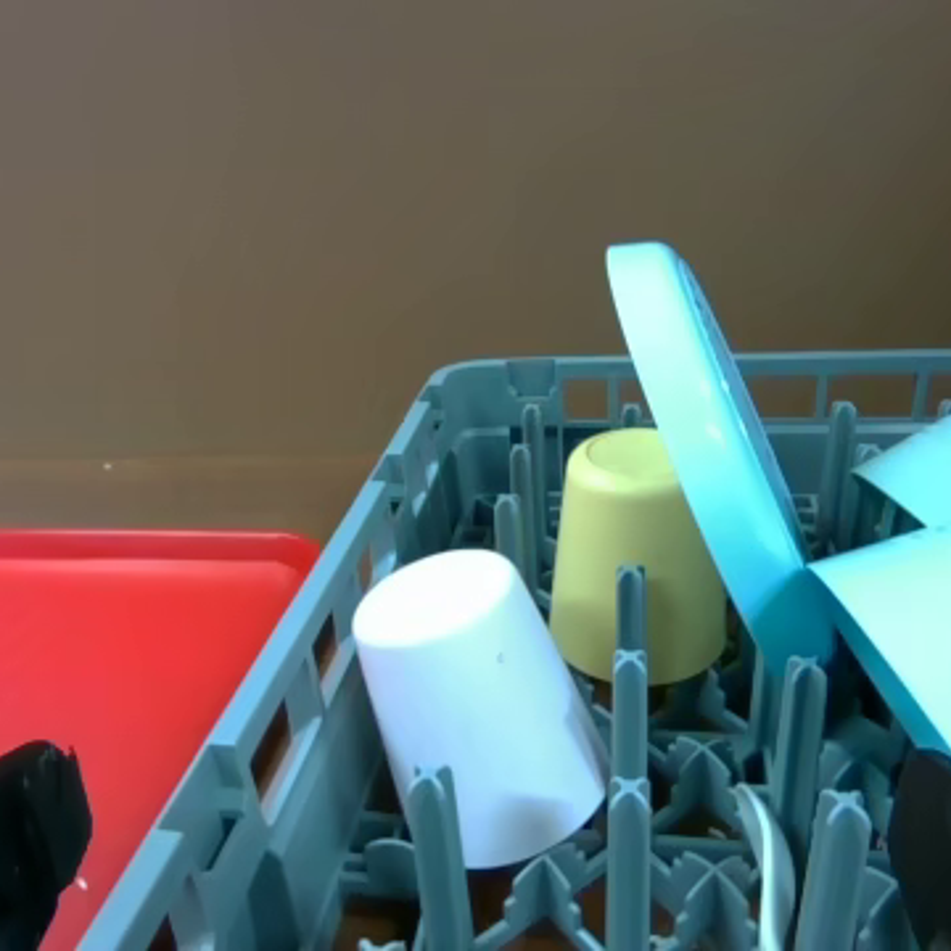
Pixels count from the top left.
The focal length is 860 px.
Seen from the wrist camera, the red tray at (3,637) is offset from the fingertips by 25.7 cm to the left.
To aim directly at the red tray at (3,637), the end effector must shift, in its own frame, down.
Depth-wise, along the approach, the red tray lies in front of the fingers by 30.4 cm.
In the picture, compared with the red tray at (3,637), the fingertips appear lower.
